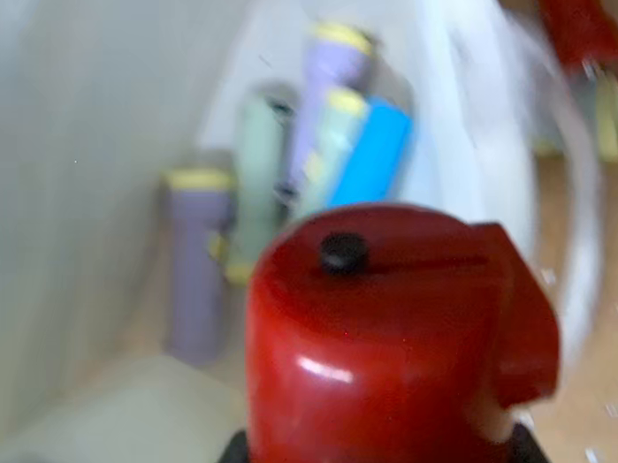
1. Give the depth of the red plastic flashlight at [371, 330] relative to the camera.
Approximately 6.9 cm
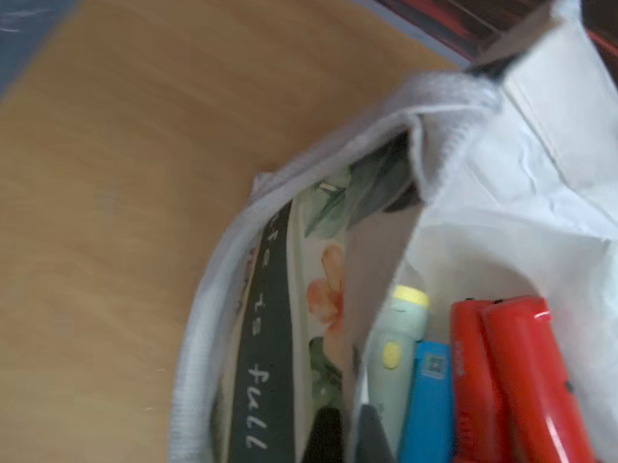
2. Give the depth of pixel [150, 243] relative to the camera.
Approximately 31.8 cm
